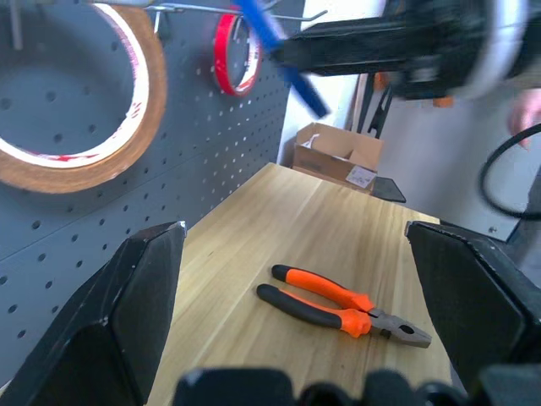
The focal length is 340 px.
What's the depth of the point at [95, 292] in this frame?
The point at [95, 292] sits about 6 cm away.
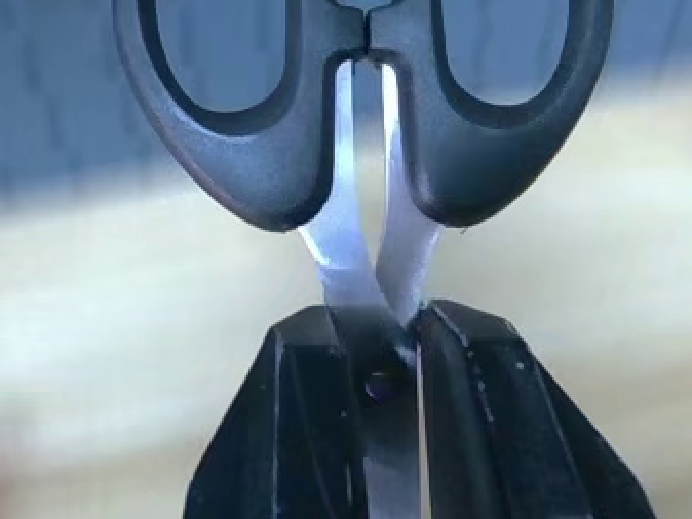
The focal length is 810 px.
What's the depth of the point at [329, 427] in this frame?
The point at [329, 427] sits about 7 cm away.
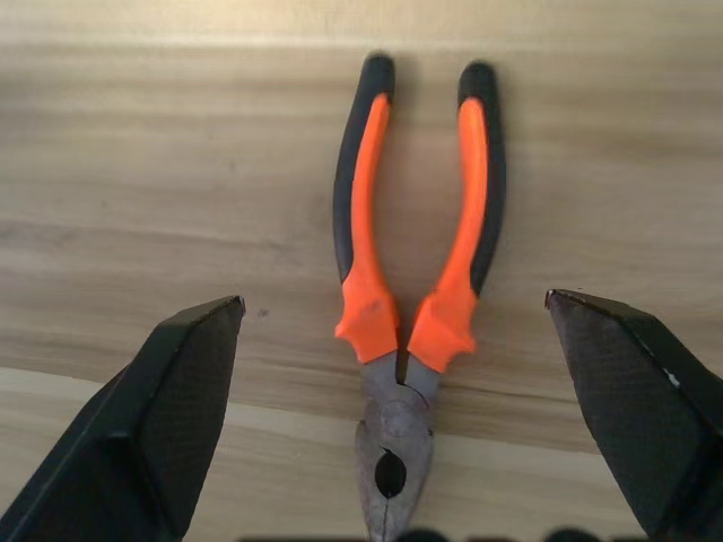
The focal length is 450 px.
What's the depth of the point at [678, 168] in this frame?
The point at [678, 168] sits about 13 cm away.
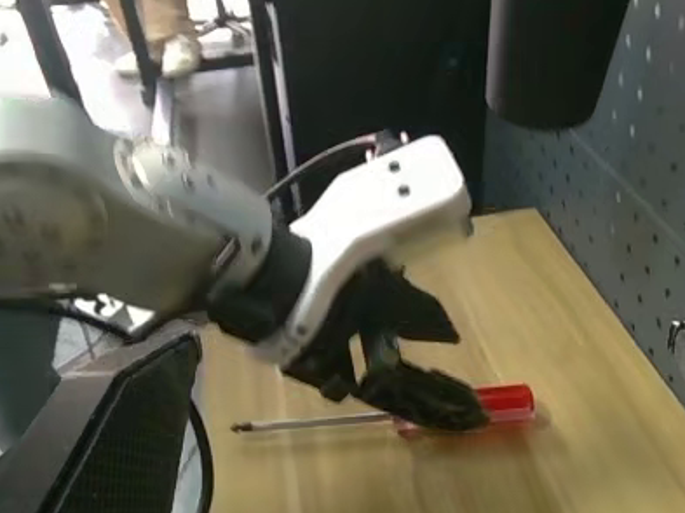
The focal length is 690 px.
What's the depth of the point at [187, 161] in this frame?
The point at [187, 161] sits about 26 cm away.
